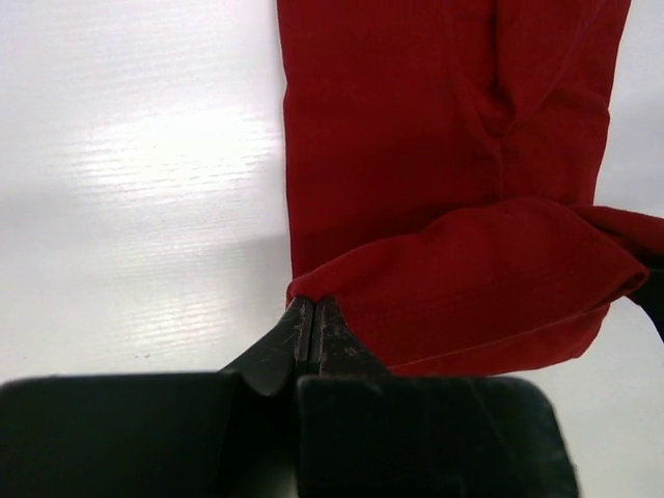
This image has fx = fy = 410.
Of the spot at pixel 356,128 and the spot at pixel 332,328, which sits deeper in the scene?
the spot at pixel 356,128
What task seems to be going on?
folding fabric
What's the z-distance of the spot at pixel 347,73 from the camera?
~243 mm
Give me the direct distance from the spot at pixel 356,128 to the spot at 436,156.
~54 mm
How far does the camera sit from the spot at 436,156?
~259 mm
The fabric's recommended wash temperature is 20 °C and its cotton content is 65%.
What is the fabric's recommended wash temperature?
20 °C
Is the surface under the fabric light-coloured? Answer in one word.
Yes
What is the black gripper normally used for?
grasping and moving things
